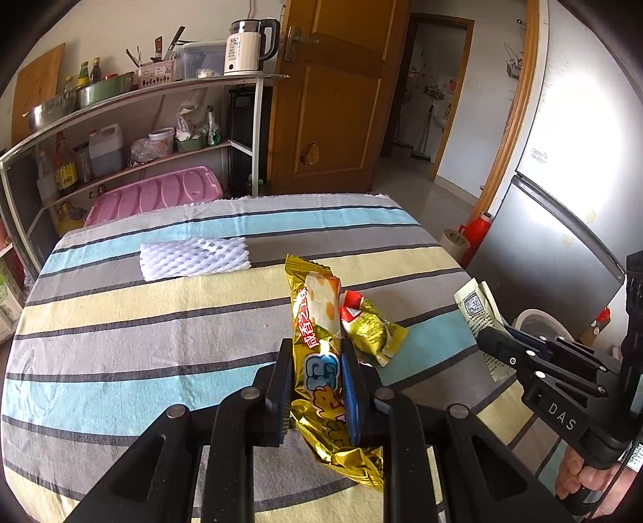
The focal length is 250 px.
Q1. What depth would a depth sensor at the camera report for the striped tablecloth at (x=161, y=334)?
A1. 169 mm, roughly.

Q2. For this image, determine the depth of the point at (x=294, y=360).
A2. Estimated at 103 mm.

Q3. Range to the point at (x=347, y=99)?
A3. Estimated at 1024 mm.

Q4. Order the point at (x=351, y=488) and the point at (x=111, y=354) by distance to the camera: which is closest?
A4. the point at (x=351, y=488)

Q5. please estimate depth for the point at (x=505, y=407)
A5. I'd say 154 mm.

Q6. how far apart the point at (x=474, y=361) and the striped tablecloth at (x=161, y=334)
A6. Roughly 277 mm in a straight line.

Q7. whats closer to the camera the point at (x=474, y=361) or the point at (x=488, y=164)
A7. The point at (x=474, y=361) sits closer.

